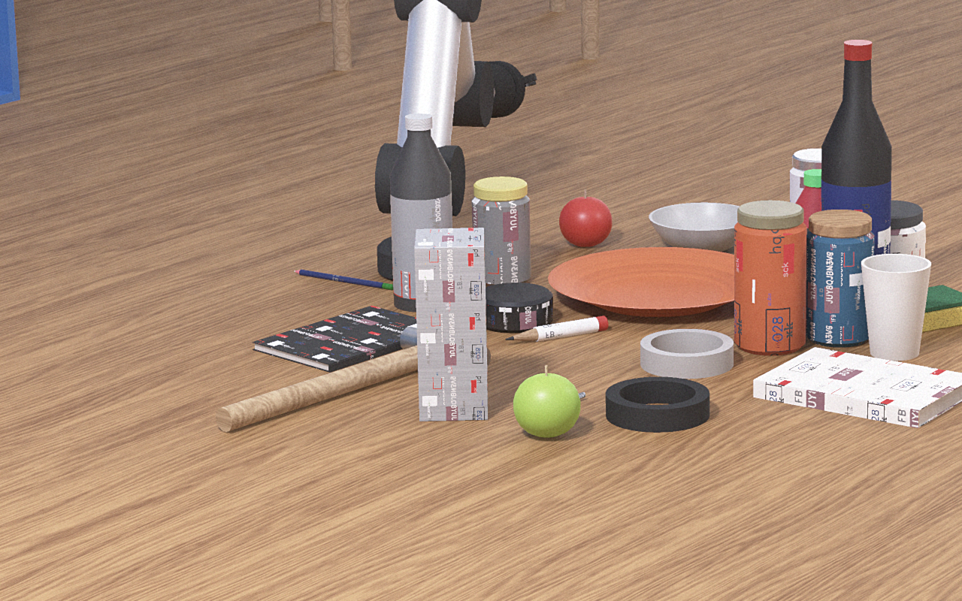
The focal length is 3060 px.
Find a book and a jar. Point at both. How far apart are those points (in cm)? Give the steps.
Book: at (862, 387), depth ≈ 306.1 cm
Jar: at (837, 277), depth ≈ 322.2 cm
Offset in the image plane ≈ 11.1 cm
Depth offset = 322.2 − 306.1 = 16.1 cm
Straight-line distance = √(offset in the image plane² + depth offset²) = √(11.1² + 16.1²) = 19.6 cm
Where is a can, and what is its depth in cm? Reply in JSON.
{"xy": [518, 307], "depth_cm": 331.3}
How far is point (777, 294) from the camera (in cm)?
320.2
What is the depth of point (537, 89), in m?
4.48
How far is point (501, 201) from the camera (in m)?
3.46
